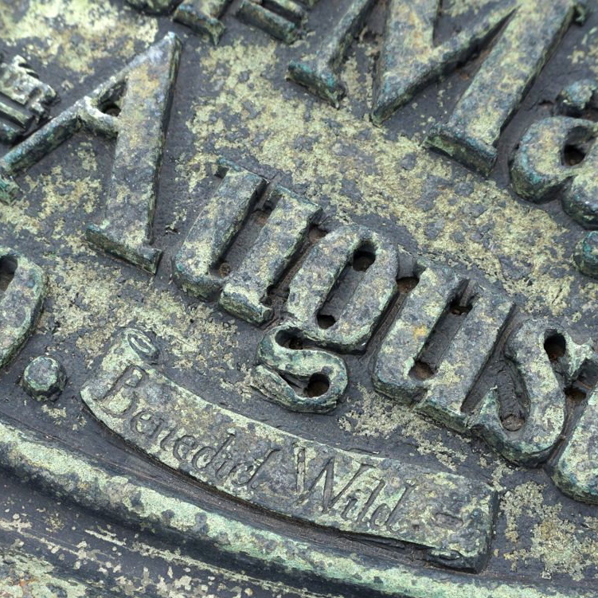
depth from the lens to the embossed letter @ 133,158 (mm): 182
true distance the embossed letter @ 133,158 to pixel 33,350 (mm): 35
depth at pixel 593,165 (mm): 176
